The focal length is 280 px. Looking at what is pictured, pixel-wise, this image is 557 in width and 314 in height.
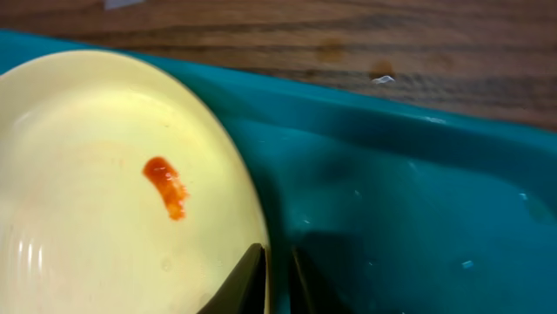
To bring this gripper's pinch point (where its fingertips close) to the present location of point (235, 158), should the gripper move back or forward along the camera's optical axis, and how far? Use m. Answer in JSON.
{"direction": "forward", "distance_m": 0.020}

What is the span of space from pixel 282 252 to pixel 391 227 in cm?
4.3

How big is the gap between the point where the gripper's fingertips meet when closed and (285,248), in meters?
0.02

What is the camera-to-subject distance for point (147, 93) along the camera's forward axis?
0.413 ft

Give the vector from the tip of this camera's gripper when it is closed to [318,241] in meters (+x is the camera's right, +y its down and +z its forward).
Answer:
(0.017, -0.002, 0.015)

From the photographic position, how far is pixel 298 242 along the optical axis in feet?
0.37

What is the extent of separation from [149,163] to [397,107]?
0.346 feet

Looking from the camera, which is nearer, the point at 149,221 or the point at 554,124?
the point at 554,124

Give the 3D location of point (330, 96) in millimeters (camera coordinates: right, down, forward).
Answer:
(20, -22, 105)

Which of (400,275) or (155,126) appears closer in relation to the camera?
(400,275)

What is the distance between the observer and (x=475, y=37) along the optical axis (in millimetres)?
107

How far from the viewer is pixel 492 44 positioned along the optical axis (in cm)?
10.6

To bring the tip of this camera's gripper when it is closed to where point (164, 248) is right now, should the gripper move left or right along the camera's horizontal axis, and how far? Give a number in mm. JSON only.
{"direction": "left", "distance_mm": 49}

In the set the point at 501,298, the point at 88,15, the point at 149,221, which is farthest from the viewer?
the point at 88,15

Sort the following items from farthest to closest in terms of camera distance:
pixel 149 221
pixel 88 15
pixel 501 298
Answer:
pixel 88 15 → pixel 149 221 → pixel 501 298

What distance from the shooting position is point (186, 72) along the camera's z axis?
0.387ft

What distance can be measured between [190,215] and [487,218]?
0.11 metres

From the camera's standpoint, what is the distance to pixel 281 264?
111mm

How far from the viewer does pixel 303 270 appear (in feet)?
0.24

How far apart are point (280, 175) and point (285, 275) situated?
0.04 m

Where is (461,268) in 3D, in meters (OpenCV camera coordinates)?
(0.065, 0.039, 0.098)

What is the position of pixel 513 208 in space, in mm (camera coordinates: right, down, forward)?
(81, 18, 96)

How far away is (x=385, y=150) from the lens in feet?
0.35

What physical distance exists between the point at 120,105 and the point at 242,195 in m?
0.07

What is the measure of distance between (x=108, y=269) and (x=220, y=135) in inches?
3.30

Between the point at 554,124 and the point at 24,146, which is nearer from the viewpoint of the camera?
the point at 554,124

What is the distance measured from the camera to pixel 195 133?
12.1 centimetres
